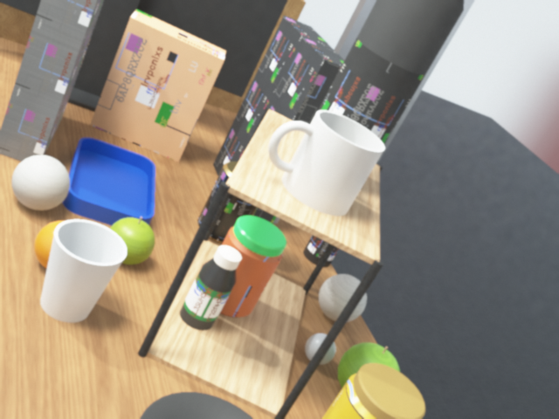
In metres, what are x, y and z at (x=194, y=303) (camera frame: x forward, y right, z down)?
(0.818, -0.102, 0.112)

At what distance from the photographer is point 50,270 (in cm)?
72.4

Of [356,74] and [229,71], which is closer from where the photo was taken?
[356,74]

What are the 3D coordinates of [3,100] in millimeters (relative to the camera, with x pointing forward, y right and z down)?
(1111, -448, -177)

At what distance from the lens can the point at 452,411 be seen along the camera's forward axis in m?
2.108

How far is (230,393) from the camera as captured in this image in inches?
30.10

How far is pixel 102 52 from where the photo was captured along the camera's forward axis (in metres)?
1.230

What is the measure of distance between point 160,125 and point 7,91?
0.258m

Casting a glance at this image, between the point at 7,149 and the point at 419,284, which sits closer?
the point at 7,149

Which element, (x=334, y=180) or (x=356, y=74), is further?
(x=356, y=74)

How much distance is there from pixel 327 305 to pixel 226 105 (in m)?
0.713

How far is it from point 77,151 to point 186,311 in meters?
0.347

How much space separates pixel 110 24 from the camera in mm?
1207

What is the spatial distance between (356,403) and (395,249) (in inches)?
91.21

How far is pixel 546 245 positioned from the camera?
4.013m

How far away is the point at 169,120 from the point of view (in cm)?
117.5

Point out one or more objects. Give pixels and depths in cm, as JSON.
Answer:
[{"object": "tray", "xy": [110, 183], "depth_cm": 103.6}, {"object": "jar", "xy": [253, 263], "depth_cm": 83.8}]

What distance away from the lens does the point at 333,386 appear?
0.869 meters
